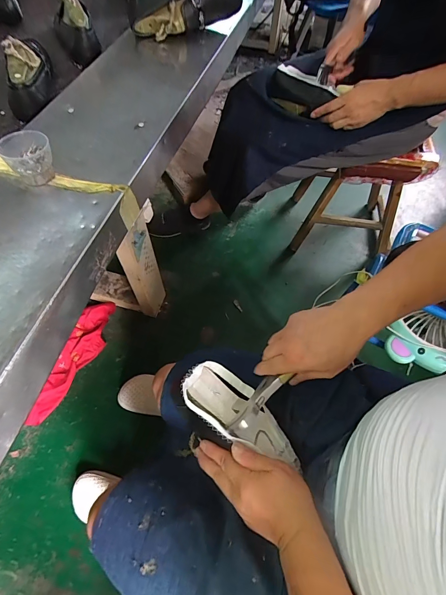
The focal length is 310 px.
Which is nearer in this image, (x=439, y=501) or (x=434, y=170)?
(x=439, y=501)

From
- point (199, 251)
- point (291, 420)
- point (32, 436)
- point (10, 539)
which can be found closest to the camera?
point (291, 420)

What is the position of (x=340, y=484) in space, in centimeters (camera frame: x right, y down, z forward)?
(13.3, 21.1, 35.6)

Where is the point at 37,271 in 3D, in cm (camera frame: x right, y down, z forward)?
(-22.1, -3.1, 37.7)

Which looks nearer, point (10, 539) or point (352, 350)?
point (352, 350)

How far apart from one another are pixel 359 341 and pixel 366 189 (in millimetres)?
1170

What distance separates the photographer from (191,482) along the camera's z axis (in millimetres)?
457

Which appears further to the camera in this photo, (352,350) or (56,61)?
(56,61)

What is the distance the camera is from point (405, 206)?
1432 millimetres

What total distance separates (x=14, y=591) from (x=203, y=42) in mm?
1345

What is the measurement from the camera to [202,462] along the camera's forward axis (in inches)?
16.21

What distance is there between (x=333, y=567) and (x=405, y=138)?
93.9 cm

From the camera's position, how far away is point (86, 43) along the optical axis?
65.7 cm

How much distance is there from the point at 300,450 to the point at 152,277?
2.160ft

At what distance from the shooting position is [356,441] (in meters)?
0.368

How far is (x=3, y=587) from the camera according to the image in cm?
76.3

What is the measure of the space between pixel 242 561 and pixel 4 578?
796mm

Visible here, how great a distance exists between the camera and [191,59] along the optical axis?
27.79 inches

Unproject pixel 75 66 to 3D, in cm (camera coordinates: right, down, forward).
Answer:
(-32.8, -51.4, 69.6)

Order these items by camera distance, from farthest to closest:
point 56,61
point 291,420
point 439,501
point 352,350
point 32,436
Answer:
point 32,436 > point 56,61 > point 291,420 > point 352,350 > point 439,501

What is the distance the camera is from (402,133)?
0.808 m

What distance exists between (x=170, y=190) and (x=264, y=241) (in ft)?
1.631

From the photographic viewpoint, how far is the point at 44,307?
1.147 ft
